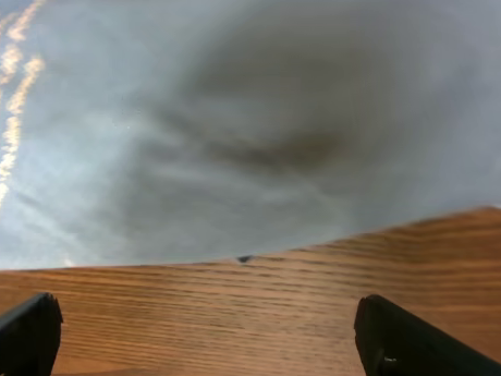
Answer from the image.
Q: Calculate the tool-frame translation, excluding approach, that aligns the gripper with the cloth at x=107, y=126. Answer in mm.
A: Move the gripper 43 millimeters to the left and 31 millimeters up.
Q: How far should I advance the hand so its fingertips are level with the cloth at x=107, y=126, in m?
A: 0.075 meters forward.
